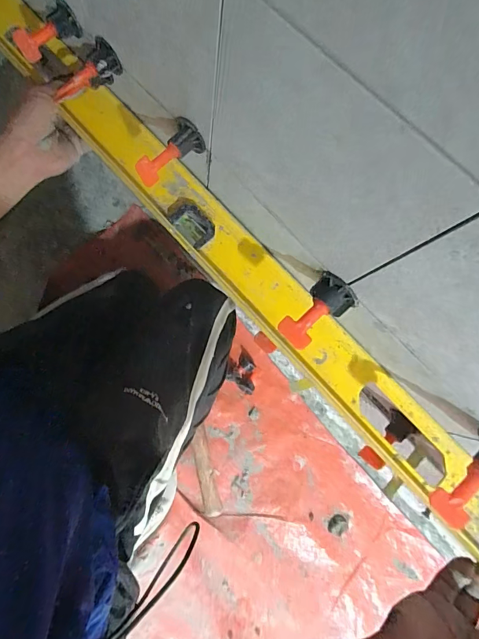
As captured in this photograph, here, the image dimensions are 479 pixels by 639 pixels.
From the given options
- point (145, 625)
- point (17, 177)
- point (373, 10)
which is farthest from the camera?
point (145, 625)

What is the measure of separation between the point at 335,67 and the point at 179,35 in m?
0.115

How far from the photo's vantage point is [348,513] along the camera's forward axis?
2.623ft

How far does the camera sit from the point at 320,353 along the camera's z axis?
0.364 meters

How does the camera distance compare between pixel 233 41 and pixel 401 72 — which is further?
pixel 233 41

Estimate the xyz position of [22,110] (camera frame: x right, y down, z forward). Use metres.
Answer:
(-0.195, -0.188, 0.302)

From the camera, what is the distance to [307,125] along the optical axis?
0.190 metres

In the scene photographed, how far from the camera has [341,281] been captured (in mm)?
292

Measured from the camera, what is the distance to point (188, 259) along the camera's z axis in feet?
2.556

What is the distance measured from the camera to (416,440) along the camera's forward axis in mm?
432

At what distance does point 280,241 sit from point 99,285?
1.447 feet

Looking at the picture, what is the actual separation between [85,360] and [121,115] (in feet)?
1.081

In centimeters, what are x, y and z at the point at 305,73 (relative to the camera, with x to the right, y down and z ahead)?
(2.9, -11.1, 16.3)

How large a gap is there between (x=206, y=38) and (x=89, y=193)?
70.5 cm

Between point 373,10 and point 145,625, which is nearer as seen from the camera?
point 373,10

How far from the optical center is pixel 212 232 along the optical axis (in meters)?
0.351

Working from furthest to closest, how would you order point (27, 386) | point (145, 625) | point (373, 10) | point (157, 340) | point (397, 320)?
point (145, 625) → point (157, 340) → point (27, 386) → point (397, 320) → point (373, 10)

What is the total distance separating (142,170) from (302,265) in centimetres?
15.3

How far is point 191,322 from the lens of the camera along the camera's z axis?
0.582 m

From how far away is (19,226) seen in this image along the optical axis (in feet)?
2.515

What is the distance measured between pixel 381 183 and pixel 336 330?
0.632ft

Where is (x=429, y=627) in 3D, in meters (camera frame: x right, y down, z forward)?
(0.142, 0.232, 0.351)

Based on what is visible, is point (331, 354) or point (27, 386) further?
point (27, 386)
